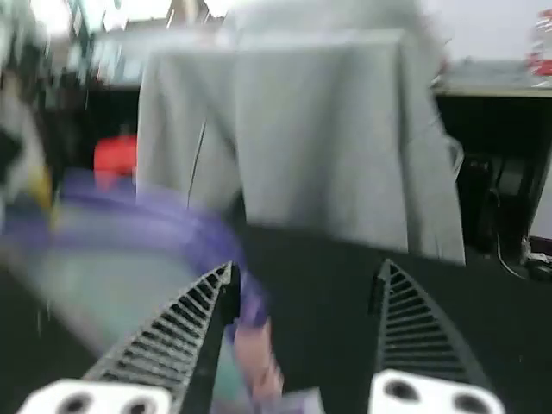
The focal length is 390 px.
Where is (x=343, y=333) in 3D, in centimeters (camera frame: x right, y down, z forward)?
(6.3, 11.4, 33.9)

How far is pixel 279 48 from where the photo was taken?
1.789 feet

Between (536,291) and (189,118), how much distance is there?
527 millimetres

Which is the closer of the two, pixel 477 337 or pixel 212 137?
pixel 477 337

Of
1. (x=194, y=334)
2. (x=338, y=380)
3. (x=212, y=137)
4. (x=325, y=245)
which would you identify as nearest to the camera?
(x=194, y=334)

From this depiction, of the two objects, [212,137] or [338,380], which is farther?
[212,137]

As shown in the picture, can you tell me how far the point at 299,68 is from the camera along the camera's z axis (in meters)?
0.548

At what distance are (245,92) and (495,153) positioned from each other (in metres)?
1.164

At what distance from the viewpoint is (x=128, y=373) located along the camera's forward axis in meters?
0.083

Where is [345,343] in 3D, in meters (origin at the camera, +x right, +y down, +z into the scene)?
(0.062, 0.120, 0.330)

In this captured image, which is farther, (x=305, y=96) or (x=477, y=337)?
(x=305, y=96)

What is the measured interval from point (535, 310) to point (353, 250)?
0.565 ft

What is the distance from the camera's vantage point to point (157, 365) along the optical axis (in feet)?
0.284

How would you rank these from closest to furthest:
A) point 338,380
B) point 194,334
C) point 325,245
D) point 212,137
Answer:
point 194,334, point 338,380, point 325,245, point 212,137

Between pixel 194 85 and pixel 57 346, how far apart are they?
1.394 ft

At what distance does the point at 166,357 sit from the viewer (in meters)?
0.089

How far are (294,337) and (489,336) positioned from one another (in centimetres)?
16.0

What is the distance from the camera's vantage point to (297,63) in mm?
546

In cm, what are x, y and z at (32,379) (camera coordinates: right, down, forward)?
(-20.0, 14.9, 32.8)

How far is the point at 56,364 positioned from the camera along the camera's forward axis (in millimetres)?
339

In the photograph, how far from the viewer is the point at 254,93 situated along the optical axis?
58.4 centimetres

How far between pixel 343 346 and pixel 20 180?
26.5cm

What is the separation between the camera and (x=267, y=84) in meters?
0.571
